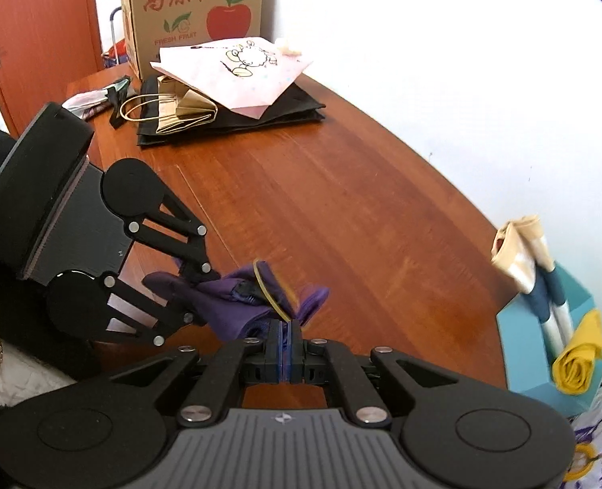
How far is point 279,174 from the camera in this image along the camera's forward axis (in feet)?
1.618

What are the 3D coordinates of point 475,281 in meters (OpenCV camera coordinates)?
(0.286, 0.057, 0.420)

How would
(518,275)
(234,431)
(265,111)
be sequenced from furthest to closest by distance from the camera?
(265,111) > (518,275) > (234,431)

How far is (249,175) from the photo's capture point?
0.481 meters

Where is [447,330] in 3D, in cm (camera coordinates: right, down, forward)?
(20.5, 11.6, 36.3)

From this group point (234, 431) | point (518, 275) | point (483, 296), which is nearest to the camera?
point (234, 431)

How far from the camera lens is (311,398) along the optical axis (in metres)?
0.283

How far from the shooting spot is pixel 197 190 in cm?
44.7

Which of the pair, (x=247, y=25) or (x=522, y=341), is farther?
(x=247, y=25)

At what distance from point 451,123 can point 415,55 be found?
16.2 centimetres

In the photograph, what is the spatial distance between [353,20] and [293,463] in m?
0.795

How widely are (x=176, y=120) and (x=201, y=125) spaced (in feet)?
0.235

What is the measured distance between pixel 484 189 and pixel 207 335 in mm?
560

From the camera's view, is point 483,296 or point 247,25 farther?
point 247,25

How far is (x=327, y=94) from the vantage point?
0.714m

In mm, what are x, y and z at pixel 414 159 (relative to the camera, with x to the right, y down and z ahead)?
(246, -183, 590)

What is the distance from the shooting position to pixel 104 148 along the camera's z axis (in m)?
0.490

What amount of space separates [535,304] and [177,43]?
0.994m

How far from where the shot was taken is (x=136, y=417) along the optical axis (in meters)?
0.047

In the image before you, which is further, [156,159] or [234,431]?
[156,159]

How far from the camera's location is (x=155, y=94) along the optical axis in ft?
1.916

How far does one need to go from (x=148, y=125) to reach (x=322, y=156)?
0.364 metres

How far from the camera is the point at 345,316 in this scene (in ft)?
1.164
